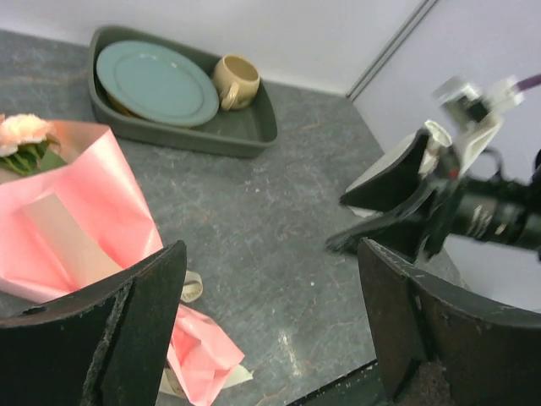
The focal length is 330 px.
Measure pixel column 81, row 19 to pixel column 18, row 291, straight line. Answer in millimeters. The distance is about 518 mm.
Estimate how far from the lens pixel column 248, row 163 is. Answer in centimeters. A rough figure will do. Somewhere near 67 cm.
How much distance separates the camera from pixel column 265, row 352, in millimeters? Depth: 473 mm.
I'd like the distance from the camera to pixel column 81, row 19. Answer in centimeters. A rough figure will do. 61 cm from the camera.
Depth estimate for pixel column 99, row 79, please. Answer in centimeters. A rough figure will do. It's roughly 54 cm from the lens.
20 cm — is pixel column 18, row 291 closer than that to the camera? no
